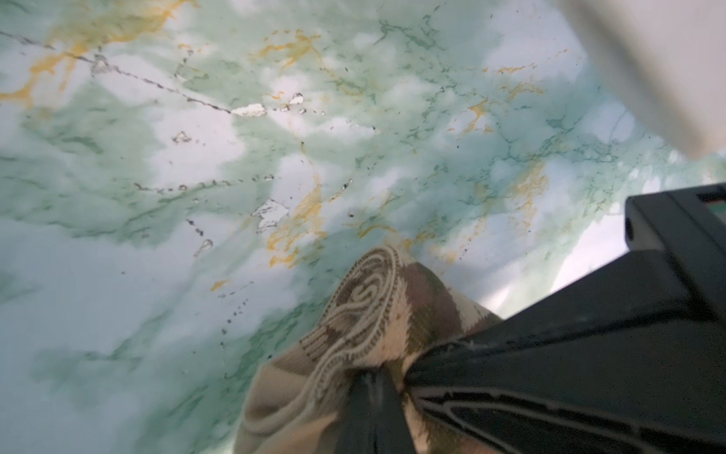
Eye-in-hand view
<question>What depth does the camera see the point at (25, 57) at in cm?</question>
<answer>about 8.5 centimeters</answer>
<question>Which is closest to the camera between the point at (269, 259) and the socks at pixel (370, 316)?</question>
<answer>the socks at pixel (370, 316)</answer>
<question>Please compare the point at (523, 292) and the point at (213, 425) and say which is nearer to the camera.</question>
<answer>the point at (213, 425)</answer>
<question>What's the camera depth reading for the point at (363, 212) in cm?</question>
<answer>about 12.5 centimeters</answer>
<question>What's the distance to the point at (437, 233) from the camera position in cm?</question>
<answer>about 13.9 centimeters</answer>
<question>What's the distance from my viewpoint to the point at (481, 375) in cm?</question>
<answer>about 8.1 centimeters</answer>
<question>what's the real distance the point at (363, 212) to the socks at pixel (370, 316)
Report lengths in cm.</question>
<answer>about 4.5 centimeters</answer>
